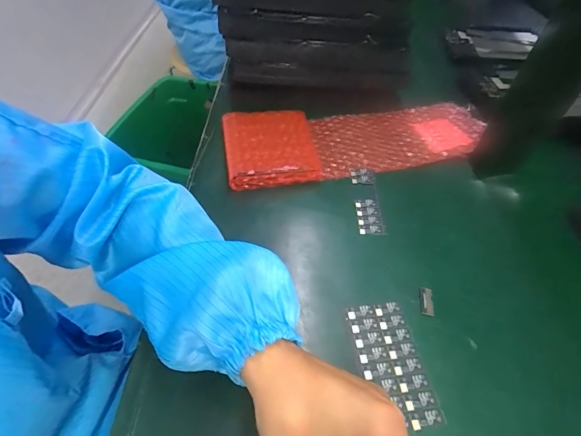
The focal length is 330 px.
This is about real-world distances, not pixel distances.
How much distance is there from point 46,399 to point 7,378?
0.165ft

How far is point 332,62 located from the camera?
1.444ft

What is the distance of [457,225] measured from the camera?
359mm

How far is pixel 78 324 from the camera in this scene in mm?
446

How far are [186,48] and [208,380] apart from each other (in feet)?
3.470

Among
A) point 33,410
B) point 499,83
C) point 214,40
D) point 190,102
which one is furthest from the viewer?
point 214,40

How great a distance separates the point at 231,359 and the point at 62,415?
191 millimetres

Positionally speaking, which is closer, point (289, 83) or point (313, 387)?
point (313, 387)

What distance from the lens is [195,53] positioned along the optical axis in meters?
1.045

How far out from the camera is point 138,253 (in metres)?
0.276

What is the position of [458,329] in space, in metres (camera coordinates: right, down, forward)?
(0.147, 0.097, 0.301)

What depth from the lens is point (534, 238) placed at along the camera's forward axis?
13.70 inches

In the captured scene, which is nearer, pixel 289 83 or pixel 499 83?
pixel 289 83

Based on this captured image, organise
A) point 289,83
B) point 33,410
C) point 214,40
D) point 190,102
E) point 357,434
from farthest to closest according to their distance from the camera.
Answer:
point 214,40
point 190,102
point 289,83
point 33,410
point 357,434

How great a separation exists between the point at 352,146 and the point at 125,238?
0.295 metres

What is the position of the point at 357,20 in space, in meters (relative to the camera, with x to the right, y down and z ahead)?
(0.084, -0.246, 0.404)

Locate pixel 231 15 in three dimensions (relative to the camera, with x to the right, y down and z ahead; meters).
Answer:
(-0.074, -0.255, 0.405)

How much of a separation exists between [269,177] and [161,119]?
60.5cm

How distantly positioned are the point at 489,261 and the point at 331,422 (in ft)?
0.801

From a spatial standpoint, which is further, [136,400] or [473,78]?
[473,78]

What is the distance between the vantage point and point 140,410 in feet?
0.822

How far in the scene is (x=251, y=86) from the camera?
466mm

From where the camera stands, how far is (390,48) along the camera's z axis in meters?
0.425
